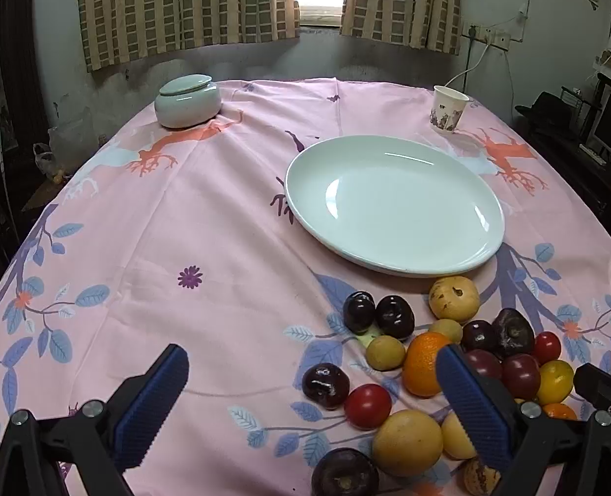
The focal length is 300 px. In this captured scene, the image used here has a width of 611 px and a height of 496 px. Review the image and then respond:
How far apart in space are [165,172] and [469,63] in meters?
1.29

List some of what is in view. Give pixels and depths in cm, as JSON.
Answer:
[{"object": "paper cup", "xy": [449, 110], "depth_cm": 47.6}, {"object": "dark plum", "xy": [345, 481], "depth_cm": 13.6}, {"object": "red tomato", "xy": [367, 405], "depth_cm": 16.6}, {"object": "lidded ceramic jar", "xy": [188, 100], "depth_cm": 48.9}, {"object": "empty white plate", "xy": [394, 203], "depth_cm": 34.3}]

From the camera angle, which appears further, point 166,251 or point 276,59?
point 276,59

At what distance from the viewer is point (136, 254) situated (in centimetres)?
28.8

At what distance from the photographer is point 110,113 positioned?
43.27 inches

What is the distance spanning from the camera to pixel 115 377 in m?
0.19

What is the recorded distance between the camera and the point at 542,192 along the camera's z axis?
373 millimetres

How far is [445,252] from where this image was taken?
0.29m

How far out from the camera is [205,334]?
8.97 inches

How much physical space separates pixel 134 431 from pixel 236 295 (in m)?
0.19

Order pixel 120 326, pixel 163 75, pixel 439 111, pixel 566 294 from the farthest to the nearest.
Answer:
pixel 163 75
pixel 439 111
pixel 566 294
pixel 120 326

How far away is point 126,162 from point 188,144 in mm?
113

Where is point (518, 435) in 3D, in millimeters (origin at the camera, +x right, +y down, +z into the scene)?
(57, 49, 53)

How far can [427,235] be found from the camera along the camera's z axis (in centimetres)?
30.6

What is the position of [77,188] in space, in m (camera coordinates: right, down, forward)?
(-0.358, -0.097, 0.370)

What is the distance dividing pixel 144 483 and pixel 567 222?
576 mm

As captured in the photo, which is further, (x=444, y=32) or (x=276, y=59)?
(x=276, y=59)

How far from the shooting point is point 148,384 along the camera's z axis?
0.08 metres
